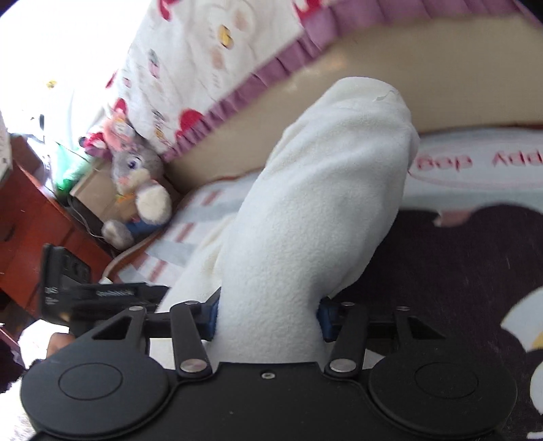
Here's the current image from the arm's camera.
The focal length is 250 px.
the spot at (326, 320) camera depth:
9.0 cm
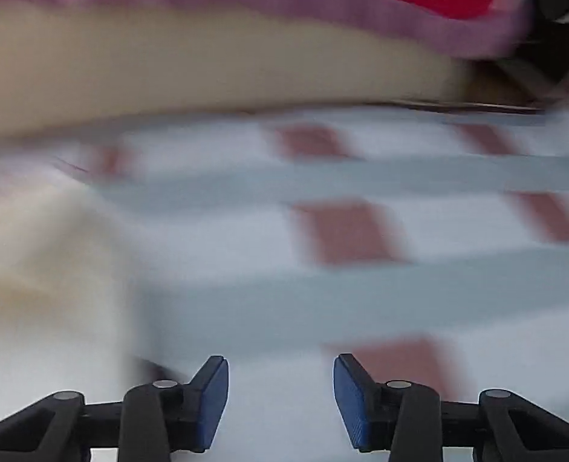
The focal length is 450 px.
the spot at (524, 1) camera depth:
40.0 cm
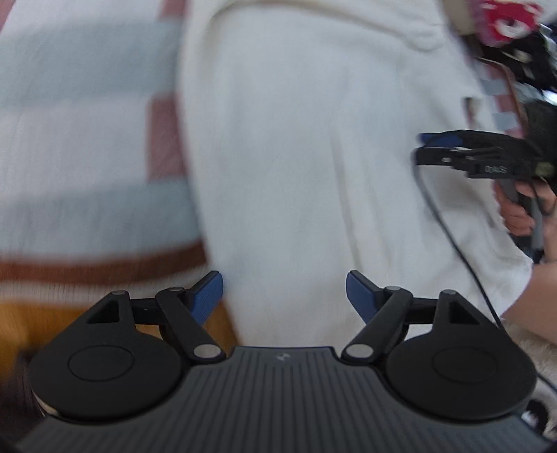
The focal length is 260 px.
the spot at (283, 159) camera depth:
17.3 cm
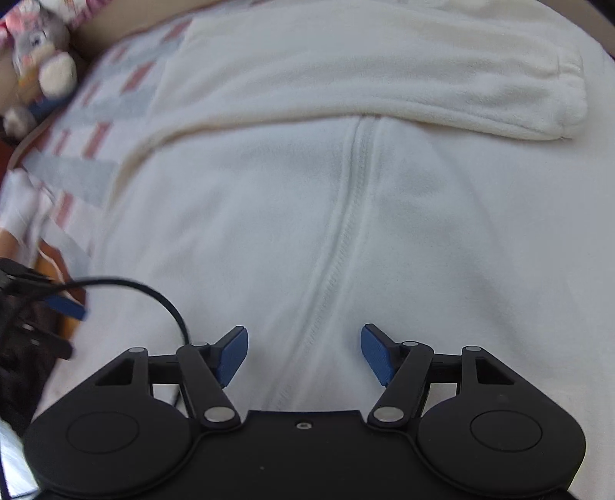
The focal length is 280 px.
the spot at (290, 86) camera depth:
19.1 cm
